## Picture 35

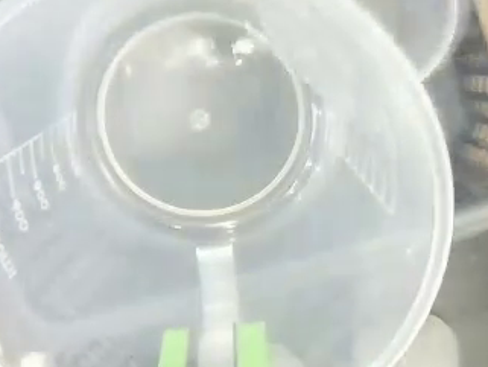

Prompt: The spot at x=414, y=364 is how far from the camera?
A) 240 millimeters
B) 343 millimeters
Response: B

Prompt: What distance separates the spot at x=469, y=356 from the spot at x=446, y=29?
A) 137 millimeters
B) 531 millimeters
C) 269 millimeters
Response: C

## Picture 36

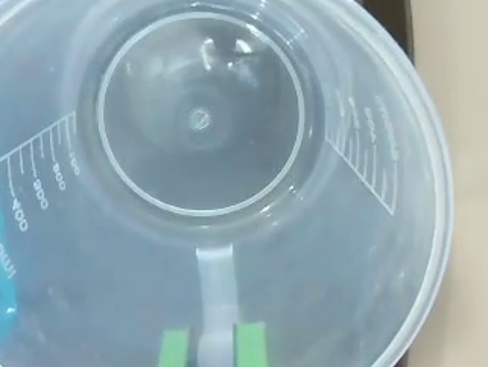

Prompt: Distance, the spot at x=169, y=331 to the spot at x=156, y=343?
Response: 6 millimeters

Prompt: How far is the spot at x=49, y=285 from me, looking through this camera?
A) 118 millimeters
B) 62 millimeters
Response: A

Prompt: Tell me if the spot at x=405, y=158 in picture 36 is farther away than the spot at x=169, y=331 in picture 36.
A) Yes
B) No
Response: B

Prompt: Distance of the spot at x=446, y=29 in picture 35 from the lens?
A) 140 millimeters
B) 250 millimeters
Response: B

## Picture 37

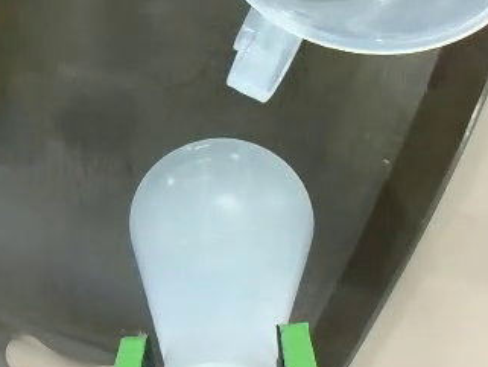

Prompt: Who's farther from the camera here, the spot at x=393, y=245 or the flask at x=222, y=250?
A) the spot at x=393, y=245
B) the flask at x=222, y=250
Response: A

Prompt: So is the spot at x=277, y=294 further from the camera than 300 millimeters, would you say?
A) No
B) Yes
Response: A

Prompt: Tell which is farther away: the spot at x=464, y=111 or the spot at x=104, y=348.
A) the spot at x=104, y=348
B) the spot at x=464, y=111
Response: A

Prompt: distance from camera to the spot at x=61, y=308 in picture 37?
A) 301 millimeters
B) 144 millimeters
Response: A

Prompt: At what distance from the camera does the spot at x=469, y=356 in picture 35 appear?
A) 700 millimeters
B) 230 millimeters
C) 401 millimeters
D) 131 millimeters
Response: C

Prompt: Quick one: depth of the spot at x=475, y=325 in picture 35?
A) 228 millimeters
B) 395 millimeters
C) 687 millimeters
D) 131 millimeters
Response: B

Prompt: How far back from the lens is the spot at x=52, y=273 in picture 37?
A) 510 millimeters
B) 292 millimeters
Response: B

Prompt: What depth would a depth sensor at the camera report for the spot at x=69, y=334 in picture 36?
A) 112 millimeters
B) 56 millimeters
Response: A

